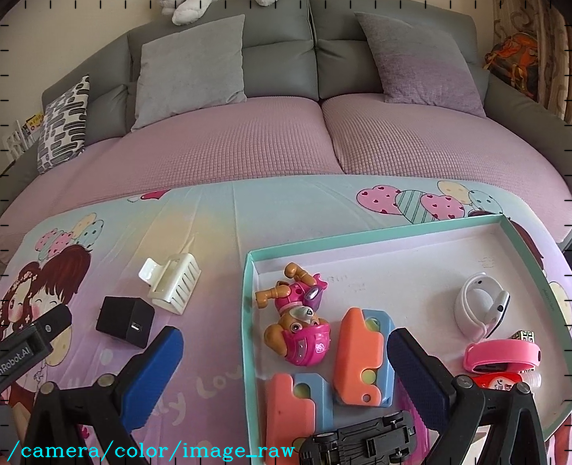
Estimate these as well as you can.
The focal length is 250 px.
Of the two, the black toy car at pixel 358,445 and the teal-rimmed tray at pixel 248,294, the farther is the teal-rimmed tray.
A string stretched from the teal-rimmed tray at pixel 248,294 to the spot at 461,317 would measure 17.3 centimetres.
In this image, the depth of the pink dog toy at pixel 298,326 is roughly 14.9 centimetres.
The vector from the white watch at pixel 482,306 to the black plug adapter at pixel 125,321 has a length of 31.6 centimetres.
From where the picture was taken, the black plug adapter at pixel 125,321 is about 16.6 centimetres away.
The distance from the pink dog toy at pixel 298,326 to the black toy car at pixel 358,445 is 8.6 centimetres.
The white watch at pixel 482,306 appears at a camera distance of 16.2 centimetres.
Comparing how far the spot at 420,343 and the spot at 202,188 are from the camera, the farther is the spot at 202,188.
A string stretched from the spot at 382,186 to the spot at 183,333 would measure 28.4 centimetres.
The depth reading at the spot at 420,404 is 6.4 centimetres.
